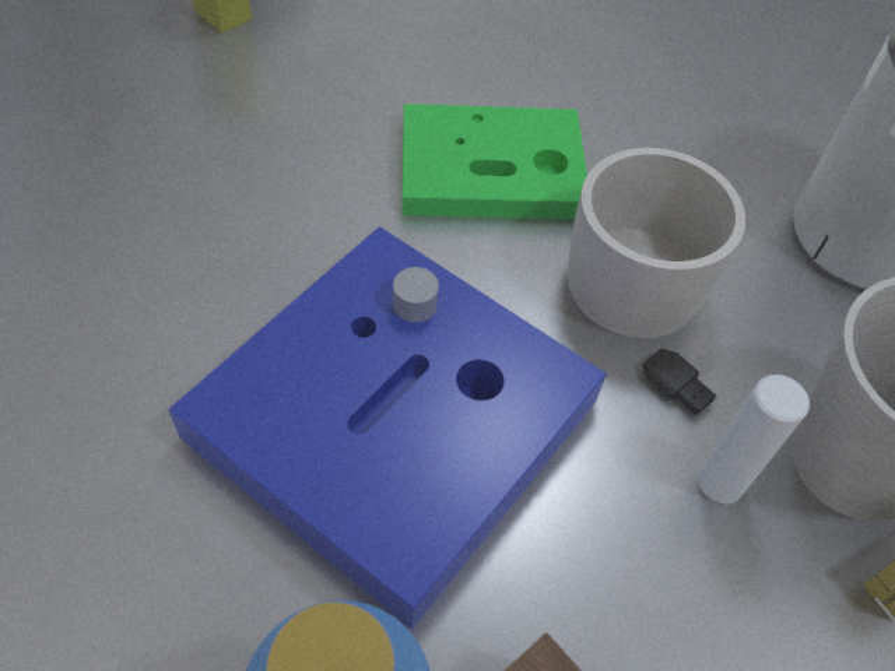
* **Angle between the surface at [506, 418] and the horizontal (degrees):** 0 degrees
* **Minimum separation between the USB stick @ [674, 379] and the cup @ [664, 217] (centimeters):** 1cm
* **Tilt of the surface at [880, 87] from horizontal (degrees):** 90 degrees
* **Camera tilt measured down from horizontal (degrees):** 55 degrees
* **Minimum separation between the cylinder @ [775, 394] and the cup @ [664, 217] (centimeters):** 6cm
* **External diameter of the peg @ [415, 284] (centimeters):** 2cm
